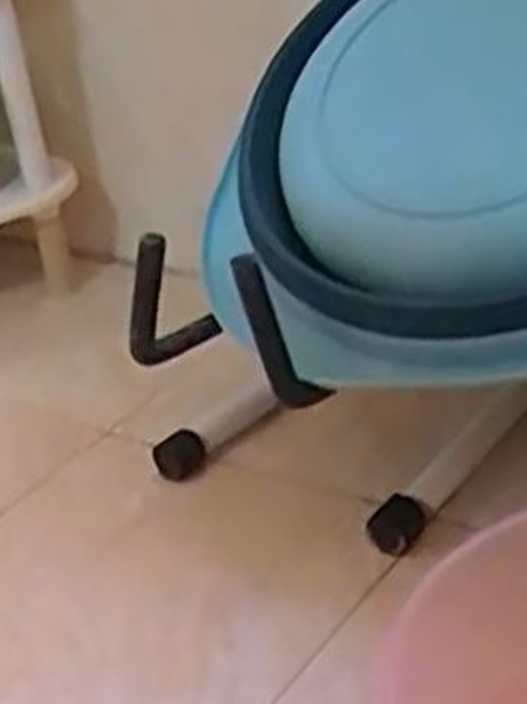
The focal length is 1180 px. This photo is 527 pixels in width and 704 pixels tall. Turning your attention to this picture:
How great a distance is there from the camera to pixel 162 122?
1.120m

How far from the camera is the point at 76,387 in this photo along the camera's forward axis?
3.436 ft

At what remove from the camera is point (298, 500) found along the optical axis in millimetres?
830

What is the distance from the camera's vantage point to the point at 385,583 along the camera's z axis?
747 millimetres

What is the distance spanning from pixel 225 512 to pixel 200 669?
0.506 ft

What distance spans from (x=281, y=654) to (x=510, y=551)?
15.8 centimetres

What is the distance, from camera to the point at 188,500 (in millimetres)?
869

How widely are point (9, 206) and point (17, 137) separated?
76mm

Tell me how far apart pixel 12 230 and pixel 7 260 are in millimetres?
34

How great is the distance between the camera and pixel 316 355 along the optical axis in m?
0.735

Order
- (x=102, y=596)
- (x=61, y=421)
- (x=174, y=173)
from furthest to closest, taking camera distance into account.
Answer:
(x=174, y=173)
(x=61, y=421)
(x=102, y=596)

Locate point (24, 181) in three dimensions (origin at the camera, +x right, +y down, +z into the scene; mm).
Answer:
(-225, -158, 1154)

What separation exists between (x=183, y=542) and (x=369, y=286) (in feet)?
0.784

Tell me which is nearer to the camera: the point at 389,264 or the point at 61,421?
the point at 389,264

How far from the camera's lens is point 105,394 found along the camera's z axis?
1025 millimetres

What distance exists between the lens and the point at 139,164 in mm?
1156

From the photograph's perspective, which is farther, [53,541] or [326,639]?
[53,541]

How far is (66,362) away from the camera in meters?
1.076

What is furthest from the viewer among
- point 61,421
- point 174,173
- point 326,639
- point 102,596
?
point 174,173

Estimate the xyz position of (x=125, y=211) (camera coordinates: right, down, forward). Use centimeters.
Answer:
(-13.4, -13.5, 119.2)

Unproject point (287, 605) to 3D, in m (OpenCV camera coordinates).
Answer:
(0.015, 0.163, 0.746)

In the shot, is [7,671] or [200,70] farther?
[200,70]

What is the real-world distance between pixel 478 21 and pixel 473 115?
0.086 meters
